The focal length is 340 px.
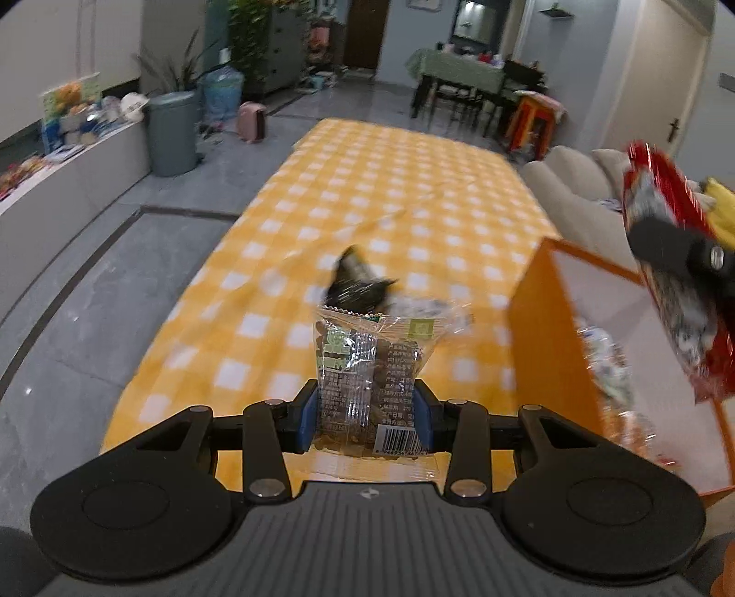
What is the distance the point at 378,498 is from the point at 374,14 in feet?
19.189

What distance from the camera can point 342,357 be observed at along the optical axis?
5.41 inches

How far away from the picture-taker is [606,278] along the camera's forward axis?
352mm

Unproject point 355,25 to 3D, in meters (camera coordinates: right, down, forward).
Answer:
(-0.214, -4.410, 4.049)

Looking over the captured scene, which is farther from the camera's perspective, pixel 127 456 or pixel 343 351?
pixel 343 351

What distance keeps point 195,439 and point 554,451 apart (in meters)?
0.088

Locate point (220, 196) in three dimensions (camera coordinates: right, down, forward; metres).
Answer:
(-0.626, -0.463, 1.298)

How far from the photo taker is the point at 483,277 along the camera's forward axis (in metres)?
0.460

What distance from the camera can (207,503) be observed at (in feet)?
0.174

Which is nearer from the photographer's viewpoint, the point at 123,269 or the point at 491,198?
the point at 491,198

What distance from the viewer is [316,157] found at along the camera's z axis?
26.80 inches

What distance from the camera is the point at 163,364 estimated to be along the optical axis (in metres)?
0.274

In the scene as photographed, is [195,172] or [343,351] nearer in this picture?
[343,351]

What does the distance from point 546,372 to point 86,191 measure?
1584mm

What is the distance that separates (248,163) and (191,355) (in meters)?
1.578

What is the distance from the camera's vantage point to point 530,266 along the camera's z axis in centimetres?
35.9

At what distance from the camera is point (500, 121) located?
2991mm

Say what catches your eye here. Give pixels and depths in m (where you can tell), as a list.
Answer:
- beige sofa (578, 192): 0.953 m
- dining table (459, 78): 2.608 m
- clear packet (432, 306)
- low white ledge (69, 183)
- yellow checked table (377, 197): 0.577 m
- orange box (542, 331): 0.295 m
